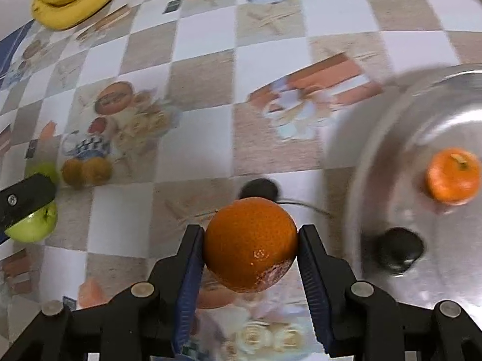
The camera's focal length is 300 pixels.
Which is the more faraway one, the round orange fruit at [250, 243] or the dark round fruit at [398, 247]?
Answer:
the dark round fruit
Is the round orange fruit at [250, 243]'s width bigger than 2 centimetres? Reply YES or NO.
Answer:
YES
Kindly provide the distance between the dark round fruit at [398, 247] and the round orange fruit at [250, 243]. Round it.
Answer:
10 centimetres
